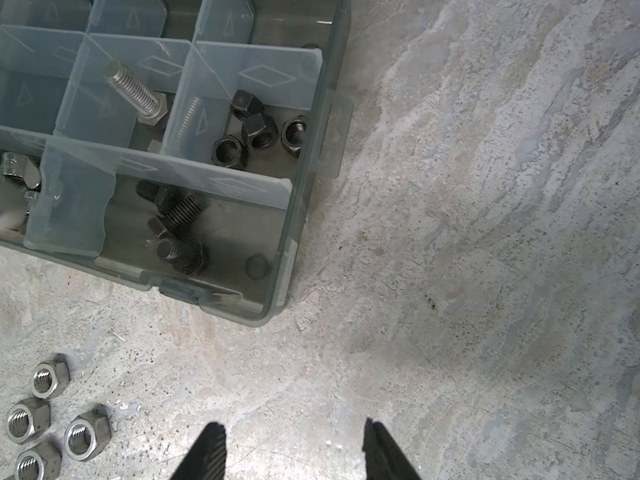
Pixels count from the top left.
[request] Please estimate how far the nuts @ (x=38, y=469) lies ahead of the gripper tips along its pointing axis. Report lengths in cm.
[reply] Roughly 7.8 cm.
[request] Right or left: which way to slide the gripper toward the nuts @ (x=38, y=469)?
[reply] Should be left.
